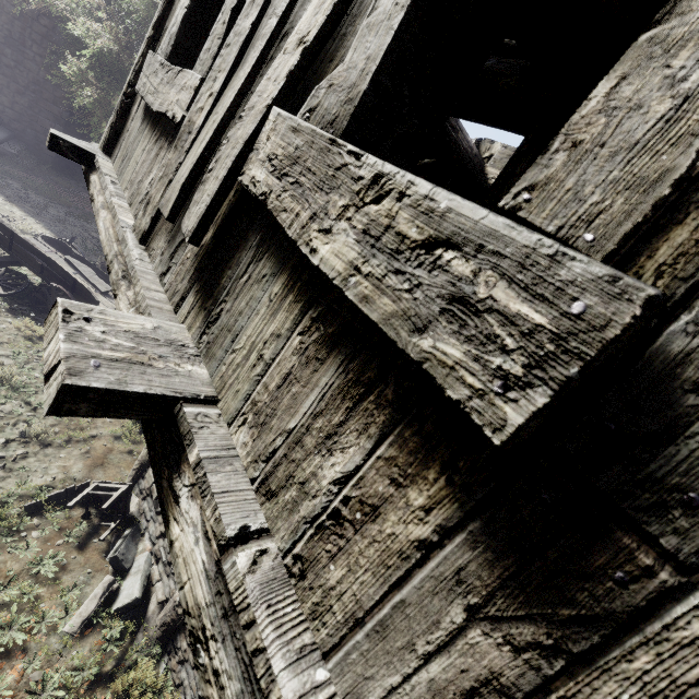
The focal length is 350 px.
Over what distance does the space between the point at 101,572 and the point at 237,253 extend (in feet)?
19.6

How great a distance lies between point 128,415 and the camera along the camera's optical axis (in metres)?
1.12

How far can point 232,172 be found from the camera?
1.40 meters

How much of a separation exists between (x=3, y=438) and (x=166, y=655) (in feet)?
13.9

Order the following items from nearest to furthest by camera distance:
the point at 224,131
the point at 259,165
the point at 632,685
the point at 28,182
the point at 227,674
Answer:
the point at 632,685 < the point at 227,674 < the point at 259,165 < the point at 224,131 < the point at 28,182

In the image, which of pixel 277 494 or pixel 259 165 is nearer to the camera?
pixel 277 494

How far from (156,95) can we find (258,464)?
2659mm

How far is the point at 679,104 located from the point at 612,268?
0.29 meters

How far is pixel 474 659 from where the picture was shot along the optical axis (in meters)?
0.60

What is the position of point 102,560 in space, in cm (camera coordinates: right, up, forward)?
(-365, -312, 516)

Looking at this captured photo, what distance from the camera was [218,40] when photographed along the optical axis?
1.96 metres

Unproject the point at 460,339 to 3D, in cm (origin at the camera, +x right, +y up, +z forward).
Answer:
(20, 2, 63)

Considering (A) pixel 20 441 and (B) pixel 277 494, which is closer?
(B) pixel 277 494

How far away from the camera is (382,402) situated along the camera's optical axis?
2.72 ft

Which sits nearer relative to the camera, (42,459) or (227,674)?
(227,674)

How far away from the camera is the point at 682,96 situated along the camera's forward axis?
551 mm

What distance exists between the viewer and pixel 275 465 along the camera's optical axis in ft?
3.35

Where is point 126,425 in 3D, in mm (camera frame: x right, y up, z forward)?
(-4778, -1624, 7477)

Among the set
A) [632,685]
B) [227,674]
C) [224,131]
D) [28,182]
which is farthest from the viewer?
[28,182]

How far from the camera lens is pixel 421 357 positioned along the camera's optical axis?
67cm

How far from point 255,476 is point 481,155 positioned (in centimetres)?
646

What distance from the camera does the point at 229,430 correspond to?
47.4 inches

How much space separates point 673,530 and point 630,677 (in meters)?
0.20
